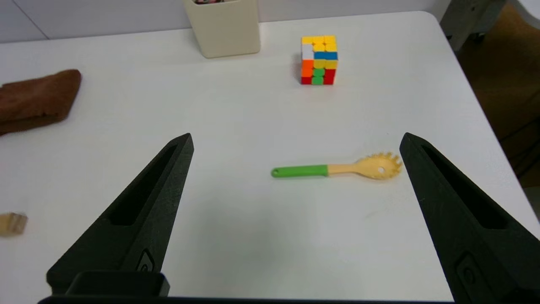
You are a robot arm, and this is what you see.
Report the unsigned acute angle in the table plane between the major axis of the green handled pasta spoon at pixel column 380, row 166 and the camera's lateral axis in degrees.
0
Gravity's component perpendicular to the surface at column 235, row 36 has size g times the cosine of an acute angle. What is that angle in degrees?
90
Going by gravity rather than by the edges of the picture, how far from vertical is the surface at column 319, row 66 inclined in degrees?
1
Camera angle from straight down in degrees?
29
